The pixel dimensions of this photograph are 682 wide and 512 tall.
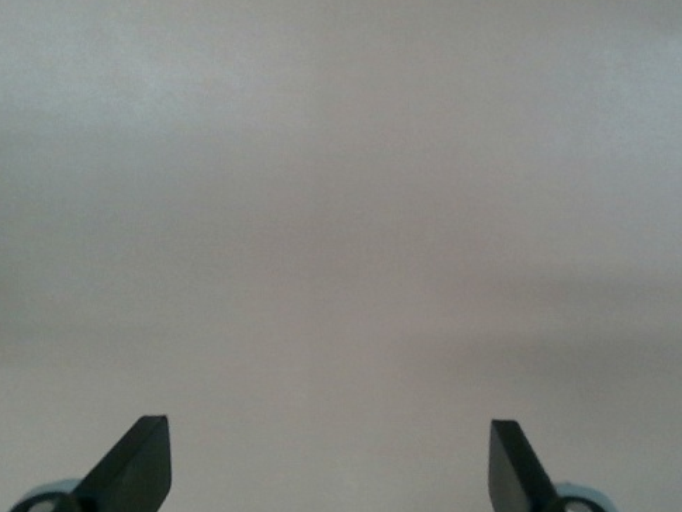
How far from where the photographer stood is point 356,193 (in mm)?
564

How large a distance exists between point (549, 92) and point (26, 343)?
617 millimetres

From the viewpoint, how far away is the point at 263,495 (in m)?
0.63

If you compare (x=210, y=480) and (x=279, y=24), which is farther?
(x=210, y=480)

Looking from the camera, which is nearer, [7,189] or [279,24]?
[279,24]

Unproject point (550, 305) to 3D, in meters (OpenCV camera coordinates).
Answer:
(0.226, 0.054, 0.577)

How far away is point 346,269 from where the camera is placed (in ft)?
1.90

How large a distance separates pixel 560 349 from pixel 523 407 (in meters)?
0.08

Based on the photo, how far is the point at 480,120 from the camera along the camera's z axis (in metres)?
0.54

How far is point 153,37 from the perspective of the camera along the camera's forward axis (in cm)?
54.4

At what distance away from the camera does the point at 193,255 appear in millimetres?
584

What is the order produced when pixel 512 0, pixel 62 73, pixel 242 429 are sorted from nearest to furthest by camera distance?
pixel 512 0
pixel 62 73
pixel 242 429

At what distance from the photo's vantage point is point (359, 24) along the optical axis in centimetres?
53.2

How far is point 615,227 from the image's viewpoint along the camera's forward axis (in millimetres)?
558

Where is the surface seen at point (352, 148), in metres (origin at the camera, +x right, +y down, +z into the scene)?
(0.012, -0.111, 0.556)

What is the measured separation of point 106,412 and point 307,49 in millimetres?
450

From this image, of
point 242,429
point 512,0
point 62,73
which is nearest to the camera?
point 512,0

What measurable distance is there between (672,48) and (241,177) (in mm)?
460

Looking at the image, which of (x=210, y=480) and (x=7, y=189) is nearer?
(x=7, y=189)

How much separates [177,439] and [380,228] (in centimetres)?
32.8

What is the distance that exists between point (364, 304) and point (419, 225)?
10.3 centimetres

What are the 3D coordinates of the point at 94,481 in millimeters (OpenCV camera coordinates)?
(-53, 49, 123)

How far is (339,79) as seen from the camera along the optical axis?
543 mm
